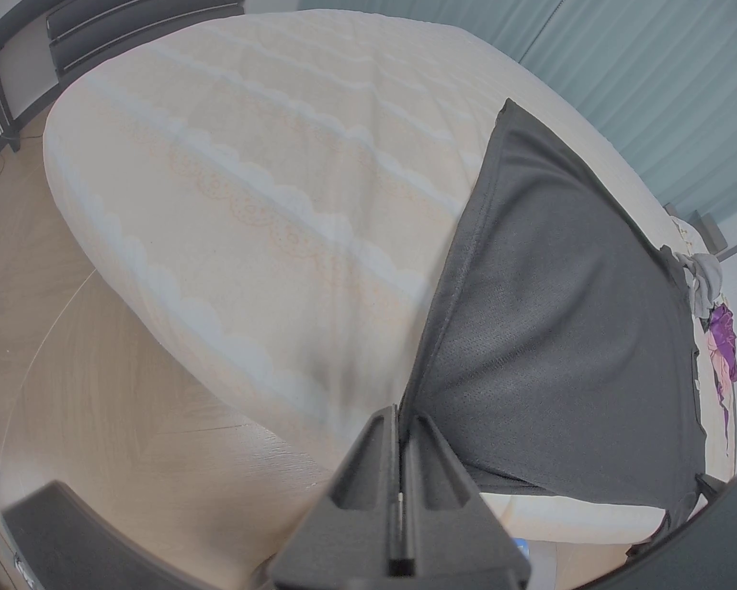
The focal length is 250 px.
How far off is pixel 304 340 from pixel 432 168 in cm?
15.4

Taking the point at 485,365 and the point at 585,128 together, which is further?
the point at 585,128

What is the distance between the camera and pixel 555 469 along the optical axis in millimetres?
107

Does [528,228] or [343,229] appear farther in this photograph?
[528,228]

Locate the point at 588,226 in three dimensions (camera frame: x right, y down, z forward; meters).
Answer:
(0.233, -0.072, 0.197)

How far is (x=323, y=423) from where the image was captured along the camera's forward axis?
0.106 m

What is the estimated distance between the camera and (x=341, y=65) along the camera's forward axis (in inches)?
8.30

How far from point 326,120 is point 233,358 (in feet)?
0.563

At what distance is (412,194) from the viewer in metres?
0.157

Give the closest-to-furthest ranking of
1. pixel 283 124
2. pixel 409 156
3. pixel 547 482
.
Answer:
pixel 547 482
pixel 283 124
pixel 409 156

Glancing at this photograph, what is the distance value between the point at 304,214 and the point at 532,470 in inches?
7.56

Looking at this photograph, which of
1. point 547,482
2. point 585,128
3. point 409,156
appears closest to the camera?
point 547,482

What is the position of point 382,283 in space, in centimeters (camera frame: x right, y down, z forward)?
(0.7, -0.6, 12.8)

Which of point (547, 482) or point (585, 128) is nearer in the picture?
point (547, 482)

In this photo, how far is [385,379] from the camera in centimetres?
11.1

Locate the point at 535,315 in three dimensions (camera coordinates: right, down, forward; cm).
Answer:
(10.4, 1.4, 13.4)

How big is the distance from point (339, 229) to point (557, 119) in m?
0.671

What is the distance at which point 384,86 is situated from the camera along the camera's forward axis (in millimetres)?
210

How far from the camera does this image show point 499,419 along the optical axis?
11.1 centimetres

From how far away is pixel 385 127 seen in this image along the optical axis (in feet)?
0.586

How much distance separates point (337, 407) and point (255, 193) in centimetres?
11.7

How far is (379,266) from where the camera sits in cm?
13.1

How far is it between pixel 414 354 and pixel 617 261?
0.895 feet
